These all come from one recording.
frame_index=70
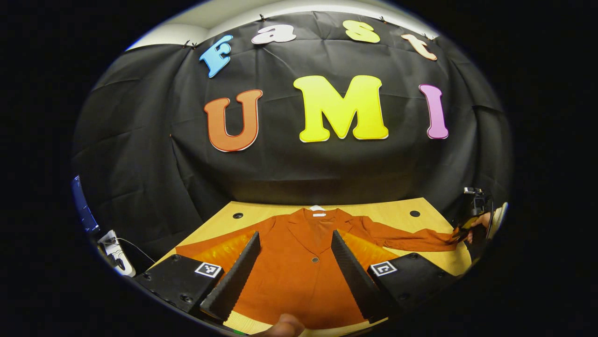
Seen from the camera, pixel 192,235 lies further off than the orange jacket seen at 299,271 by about 16.2 centimetres.
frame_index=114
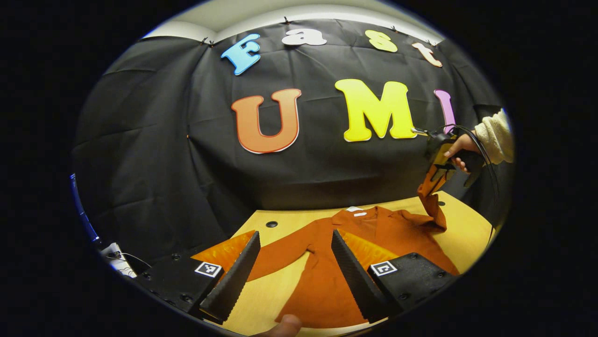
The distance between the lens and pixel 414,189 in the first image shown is 52.4 centimetres.
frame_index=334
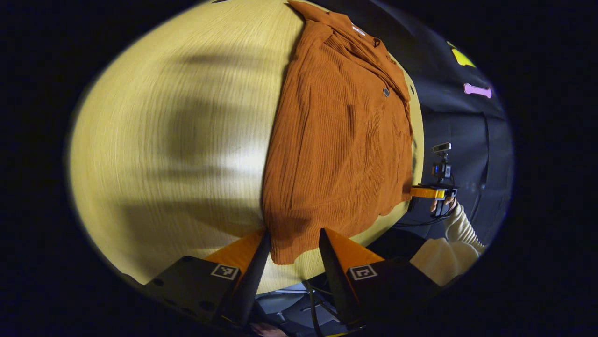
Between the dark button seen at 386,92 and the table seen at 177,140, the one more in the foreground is the table.
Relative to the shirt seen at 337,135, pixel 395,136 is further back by 10.5 centimetres.
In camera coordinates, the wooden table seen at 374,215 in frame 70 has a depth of 51.5 centimetres.
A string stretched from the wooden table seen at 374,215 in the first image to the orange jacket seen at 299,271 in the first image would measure 37.8 centimetres.
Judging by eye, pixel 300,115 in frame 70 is 49.2 centimetres from the camera.
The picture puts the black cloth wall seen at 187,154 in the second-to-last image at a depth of 58.2 centimetres.
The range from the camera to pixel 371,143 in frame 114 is 49.2 centimetres.
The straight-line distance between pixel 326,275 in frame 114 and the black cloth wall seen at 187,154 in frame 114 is 77.6 centimetres.
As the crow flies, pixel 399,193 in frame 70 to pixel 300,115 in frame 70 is 57.5 centimetres.
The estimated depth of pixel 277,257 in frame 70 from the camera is 37.6 centimetres.
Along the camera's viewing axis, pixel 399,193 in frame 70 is 56.1 centimetres out.
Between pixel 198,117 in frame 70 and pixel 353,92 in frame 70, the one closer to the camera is pixel 353,92 in frame 70.
